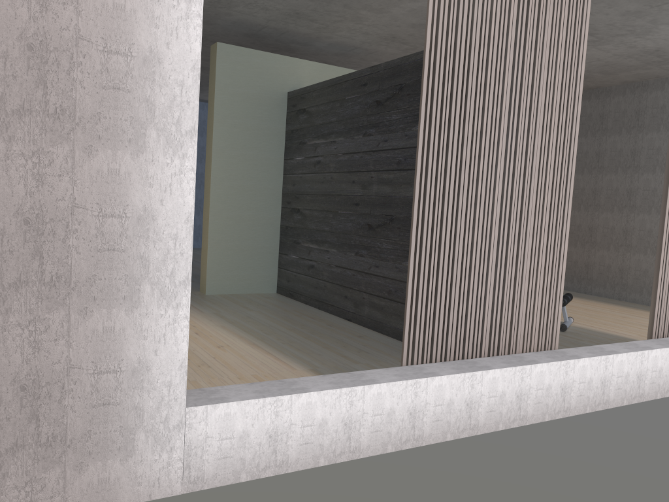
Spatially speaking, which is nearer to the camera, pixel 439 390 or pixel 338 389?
pixel 338 389

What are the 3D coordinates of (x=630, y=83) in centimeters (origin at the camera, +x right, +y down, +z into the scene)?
(376, -212, 735)

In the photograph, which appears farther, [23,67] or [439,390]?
[439,390]

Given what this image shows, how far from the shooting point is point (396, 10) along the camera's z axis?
5218 millimetres

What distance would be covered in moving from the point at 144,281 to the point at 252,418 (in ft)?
2.17

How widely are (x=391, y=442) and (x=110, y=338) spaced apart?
127cm

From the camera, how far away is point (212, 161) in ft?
19.0

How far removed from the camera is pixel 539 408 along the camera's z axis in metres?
2.96

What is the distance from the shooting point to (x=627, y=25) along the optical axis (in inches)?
205

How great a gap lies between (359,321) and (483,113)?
2438 millimetres

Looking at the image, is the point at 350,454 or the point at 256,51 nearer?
the point at 350,454

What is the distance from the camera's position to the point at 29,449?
1.77 meters

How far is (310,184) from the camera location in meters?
5.65

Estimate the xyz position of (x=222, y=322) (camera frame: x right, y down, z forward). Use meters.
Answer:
(-0.90, 0.57, 4.64)

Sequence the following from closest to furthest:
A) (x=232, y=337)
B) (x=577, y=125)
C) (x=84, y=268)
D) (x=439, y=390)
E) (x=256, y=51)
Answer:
1. (x=84, y=268)
2. (x=439, y=390)
3. (x=577, y=125)
4. (x=232, y=337)
5. (x=256, y=51)

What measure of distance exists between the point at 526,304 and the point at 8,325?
2.48 metres

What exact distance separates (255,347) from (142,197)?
2.22m

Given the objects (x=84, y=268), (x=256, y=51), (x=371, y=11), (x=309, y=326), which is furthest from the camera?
(x=256, y=51)

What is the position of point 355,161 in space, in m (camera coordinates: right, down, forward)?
(0.18, -0.77, 4.96)

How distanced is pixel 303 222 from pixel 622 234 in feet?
14.2

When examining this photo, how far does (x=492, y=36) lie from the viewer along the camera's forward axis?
111 inches

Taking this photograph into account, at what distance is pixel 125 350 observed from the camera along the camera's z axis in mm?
1879

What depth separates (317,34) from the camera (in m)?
6.12
